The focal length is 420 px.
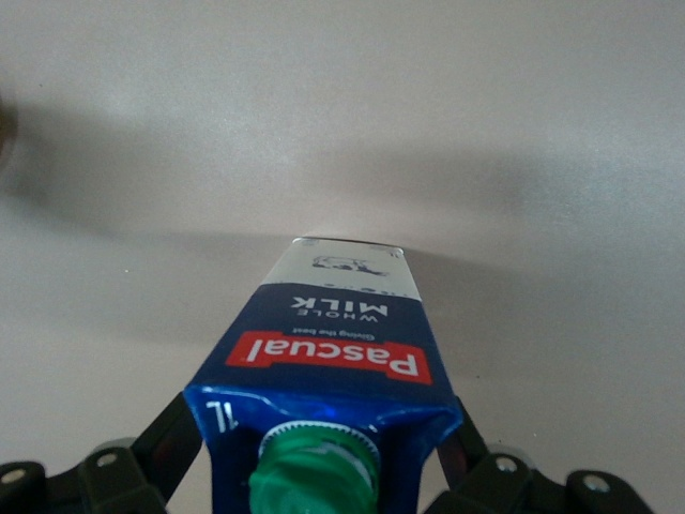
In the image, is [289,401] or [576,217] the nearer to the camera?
[289,401]

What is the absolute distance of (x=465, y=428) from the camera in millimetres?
126

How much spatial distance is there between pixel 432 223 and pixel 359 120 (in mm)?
83

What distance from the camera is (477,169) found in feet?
0.886

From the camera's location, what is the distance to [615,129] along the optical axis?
261 millimetres

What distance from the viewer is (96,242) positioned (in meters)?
0.290

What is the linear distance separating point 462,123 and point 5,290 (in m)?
0.344

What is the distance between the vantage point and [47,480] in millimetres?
102

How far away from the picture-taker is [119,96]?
0.266 metres

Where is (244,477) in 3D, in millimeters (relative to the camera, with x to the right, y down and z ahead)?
(-27, 57, 109)

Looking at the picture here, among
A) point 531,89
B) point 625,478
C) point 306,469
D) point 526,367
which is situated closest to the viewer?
point 306,469

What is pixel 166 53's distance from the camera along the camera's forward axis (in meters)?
0.258

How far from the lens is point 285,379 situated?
0.110 m

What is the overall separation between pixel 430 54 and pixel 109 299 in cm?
27.7

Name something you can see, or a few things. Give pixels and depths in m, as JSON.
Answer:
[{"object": "carton", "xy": [333, 360], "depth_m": 0.121}]

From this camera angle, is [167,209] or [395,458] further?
[167,209]

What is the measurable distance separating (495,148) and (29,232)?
325 millimetres

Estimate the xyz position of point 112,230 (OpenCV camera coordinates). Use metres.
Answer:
(-0.163, -0.022, 0.288)
